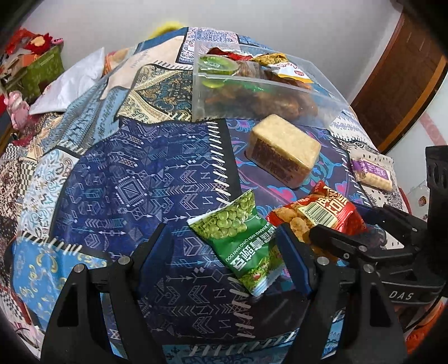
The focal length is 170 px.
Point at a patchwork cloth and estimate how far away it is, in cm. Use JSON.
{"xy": [112, 182], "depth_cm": 14.7}
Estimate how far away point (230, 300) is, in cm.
10.7
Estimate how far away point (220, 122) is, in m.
0.23
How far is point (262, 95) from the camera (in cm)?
20.4
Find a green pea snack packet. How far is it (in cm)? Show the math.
Pixel: (242, 238)
Endpoints: (220, 261), (266, 219)
Apparent span = √((266 − 220)² + (261 − 219)²) = 62 px
Physical span ≈ 4.8 cm
Distance from the camera = focal length × physical span ÷ apparent span = 170 × 4.8 ÷ 62 = 13.2 cm
